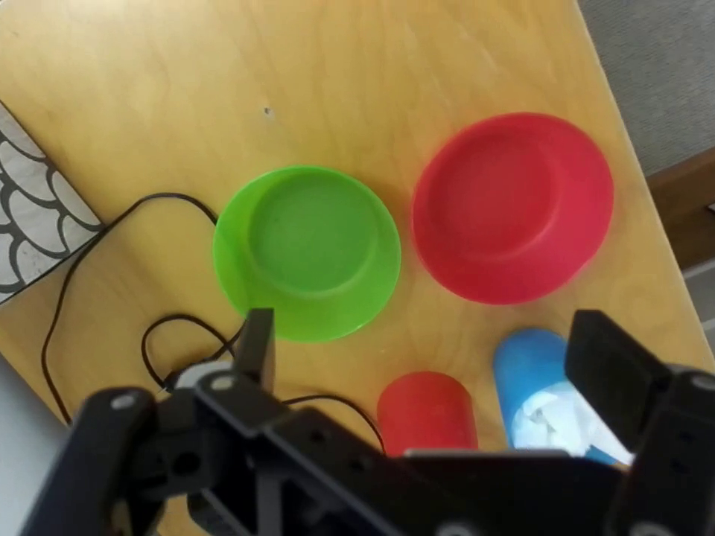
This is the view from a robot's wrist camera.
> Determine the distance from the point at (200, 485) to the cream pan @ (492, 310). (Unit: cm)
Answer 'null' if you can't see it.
null
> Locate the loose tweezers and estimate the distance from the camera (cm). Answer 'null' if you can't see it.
null
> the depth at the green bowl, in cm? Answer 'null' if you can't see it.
38.8 cm
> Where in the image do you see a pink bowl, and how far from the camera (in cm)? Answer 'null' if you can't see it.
(509, 209), 38.0 cm
